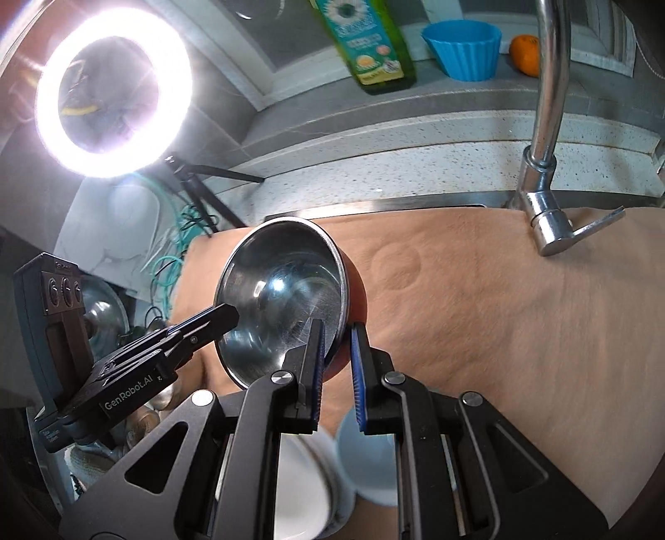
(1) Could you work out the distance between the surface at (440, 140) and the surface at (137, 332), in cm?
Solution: approximately 81.6 cm
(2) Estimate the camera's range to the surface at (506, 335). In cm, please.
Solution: approximately 18.5 cm
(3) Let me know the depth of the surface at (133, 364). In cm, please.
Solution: approximately 9.0 cm
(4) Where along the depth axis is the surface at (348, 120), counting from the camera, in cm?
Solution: approximately 33.8 cm
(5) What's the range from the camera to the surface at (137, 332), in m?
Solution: approximately 0.533 m
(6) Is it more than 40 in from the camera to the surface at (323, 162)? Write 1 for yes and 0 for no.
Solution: 0
